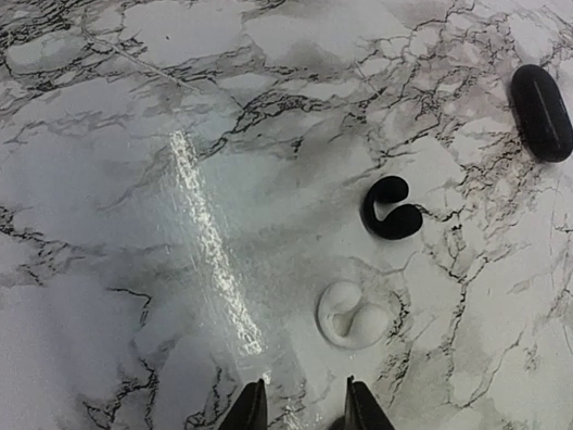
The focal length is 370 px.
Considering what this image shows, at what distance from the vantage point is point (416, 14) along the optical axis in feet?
0.625

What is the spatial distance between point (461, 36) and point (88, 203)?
22.9 cm

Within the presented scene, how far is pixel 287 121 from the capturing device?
15.0 cm

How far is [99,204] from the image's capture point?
4.85 inches

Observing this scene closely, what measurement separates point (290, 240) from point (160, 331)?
5.9 centimetres

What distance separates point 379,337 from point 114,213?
0.113m

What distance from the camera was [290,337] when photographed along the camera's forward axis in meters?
0.131

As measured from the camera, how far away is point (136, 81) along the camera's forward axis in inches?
5.38

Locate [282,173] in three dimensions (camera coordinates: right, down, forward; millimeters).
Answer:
(-2, -16, 144)

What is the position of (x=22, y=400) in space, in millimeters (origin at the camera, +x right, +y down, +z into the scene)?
(-98, 68, 99)

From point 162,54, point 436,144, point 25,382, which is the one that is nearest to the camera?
point 25,382

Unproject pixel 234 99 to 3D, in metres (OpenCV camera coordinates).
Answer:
(-0.022, -0.048, 0.146)

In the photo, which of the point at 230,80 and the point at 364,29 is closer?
the point at 230,80

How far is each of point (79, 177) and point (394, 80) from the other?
15.1 centimetres

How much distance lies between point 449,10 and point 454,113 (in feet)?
0.289

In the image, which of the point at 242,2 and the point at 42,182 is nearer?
the point at 42,182

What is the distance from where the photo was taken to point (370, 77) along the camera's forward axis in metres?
0.168

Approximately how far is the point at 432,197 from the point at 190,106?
11.4cm

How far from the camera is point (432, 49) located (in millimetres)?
186

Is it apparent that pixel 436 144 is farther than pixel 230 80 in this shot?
Yes

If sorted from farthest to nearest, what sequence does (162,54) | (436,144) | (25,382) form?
(436,144) > (162,54) > (25,382)

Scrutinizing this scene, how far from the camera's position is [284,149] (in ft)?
0.483

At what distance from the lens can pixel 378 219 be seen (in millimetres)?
145
